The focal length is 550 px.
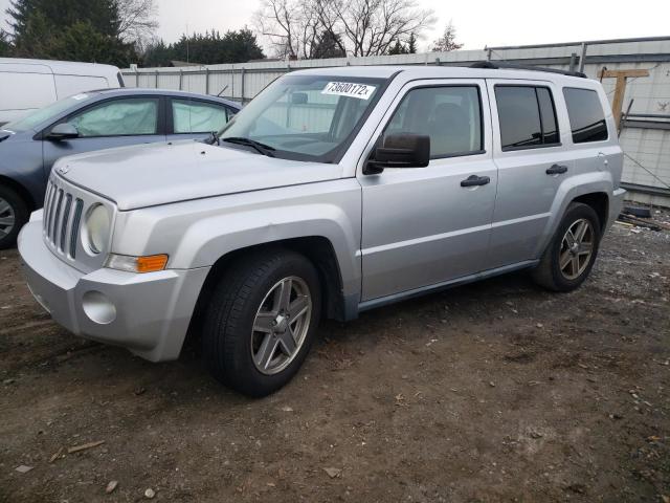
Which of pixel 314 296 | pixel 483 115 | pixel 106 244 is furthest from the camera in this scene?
pixel 483 115

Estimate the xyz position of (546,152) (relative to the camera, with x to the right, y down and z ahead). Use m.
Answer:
(1.73, -0.81, 4.50)

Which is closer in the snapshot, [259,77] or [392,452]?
[392,452]

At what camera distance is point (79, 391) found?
3.14m

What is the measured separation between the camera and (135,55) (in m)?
39.8

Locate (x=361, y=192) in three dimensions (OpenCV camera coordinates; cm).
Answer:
(16, -35, 329)

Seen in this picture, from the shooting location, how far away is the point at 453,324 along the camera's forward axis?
438cm

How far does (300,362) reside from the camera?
11.0 feet

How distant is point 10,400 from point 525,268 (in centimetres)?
392

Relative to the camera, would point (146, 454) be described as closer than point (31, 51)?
Yes

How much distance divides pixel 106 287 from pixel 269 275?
814mm

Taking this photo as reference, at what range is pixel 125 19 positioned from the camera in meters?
50.7

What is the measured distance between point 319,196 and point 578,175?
9.06 feet

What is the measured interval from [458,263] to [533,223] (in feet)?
2.96

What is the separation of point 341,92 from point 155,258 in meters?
1.82

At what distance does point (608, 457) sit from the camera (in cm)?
283

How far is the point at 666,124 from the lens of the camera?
9328 mm

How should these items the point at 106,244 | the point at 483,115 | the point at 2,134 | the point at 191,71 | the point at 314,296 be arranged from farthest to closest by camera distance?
the point at 191,71
the point at 2,134
the point at 483,115
the point at 314,296
the point at 106,244

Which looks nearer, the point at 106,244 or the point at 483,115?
the point at 106,244

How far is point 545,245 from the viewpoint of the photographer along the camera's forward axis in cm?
477

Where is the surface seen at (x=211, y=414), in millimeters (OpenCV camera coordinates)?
(-668, 884, 2990)

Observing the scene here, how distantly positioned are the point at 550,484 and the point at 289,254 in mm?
1742

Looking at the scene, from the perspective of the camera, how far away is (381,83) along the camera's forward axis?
359cm
